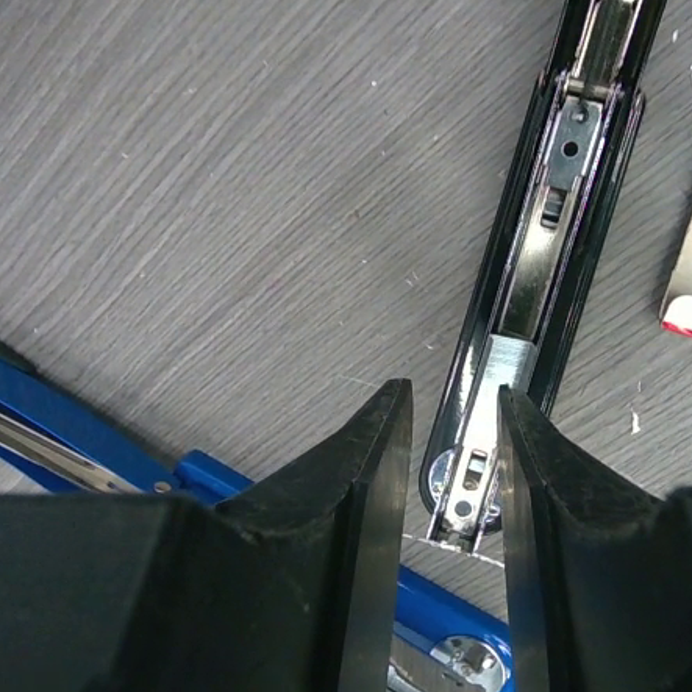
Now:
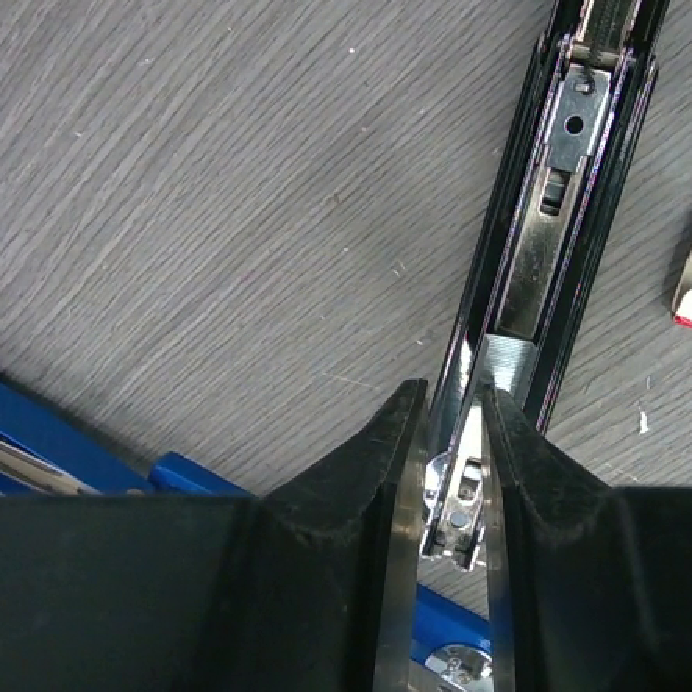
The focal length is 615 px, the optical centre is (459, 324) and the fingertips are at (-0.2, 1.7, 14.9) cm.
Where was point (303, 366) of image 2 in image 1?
[322, 368]
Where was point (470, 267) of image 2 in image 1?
[477, 278]
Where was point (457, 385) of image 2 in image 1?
[462, 385]
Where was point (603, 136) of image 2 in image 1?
[595, 159]
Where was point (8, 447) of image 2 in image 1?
[49, 442]
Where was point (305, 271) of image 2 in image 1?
[326, 280]
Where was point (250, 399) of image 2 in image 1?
[271, 399]
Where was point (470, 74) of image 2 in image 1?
[479, 105]
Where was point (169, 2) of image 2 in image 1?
[212, 40]
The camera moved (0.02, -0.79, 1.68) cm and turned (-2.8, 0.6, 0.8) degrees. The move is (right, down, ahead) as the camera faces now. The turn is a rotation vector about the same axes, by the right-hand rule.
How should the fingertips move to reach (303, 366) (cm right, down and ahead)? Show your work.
In image 1: (322, 368)
Lens distortion: small
With the camera's turn undone = (322, 368) rotated by (2.8, -0.6, -0.8) degrees = (316, 340)
Shift in y = 340 - 366 = -26 px
Pixels from centre = 340 - 324 = 16 px
Depth = (focal length × move down - pixels from centre × move ahead) / shift = (615 × (-0.79) - 16 × 1.68) / (-26) = (-485.85 - 26.88) / (-26) = -512.73 / (-26) = 19.7 cm
Right of the camera = (x - centre x) × depth / focal length = (303 - 459) × 19.7 / 615 = -5.0 cm
Down from the camera = (y - centre y) × depth / focal length = (366 - 324) × 19.7 / 615 = 1.3 cm
From the fingertips = (right, down, depth) - fingertips = (-5.0, 1.3, 19.7) - (-0.2, 1.7, 14.9) = (-4.8, -0.4, 4.8) cm
Between the fingers? no
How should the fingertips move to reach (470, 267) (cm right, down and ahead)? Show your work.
In image 1: (477, 278)
Lens distortion: small
With the camera's turn undone = (477, 278) rotated by (2.8, -0.6, -0.8) degrees = (470, 247)
Shift in y = 247 - 267 = -20 px
Pixels from centre = 247 - 324 = -77 px
Depth = (focal length × move down - pixels from centre × move ahead) / shift = (615 × (-0.79) - (-77) × 1.68) / (-20) = (-485.85 - (-129.36)) / (-20) = -356.49 / (-20) = 17.8 cm
Right of the camera = (x - centre x) × depth / focal length = (470 - 459) × 17.8 / 615 = 0.3 cm
Down from the camera = (y - centre y) × depth / focal length = (267 - 324) × 17.8 / 615 = -1.6 cm
From the fingertips = (right, down, depth) - fingertips = (0.3, -1.6, 17.8) - (-0.2, 1.7, 14.9) = (0.5, -3.3, 2.9) cm
Between the fingers? no
